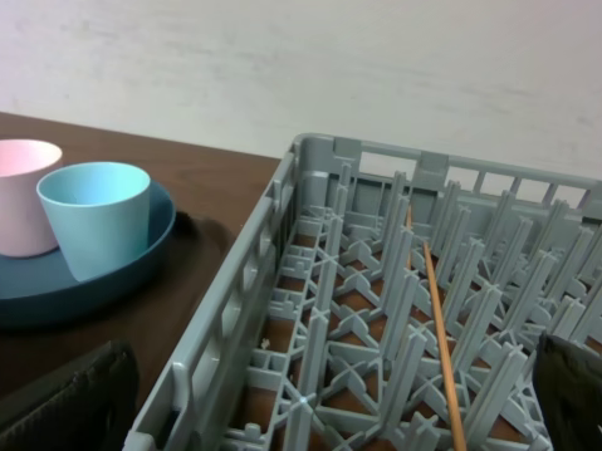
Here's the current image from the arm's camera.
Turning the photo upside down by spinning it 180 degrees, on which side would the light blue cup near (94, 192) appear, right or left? right
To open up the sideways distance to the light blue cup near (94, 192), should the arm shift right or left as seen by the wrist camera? right
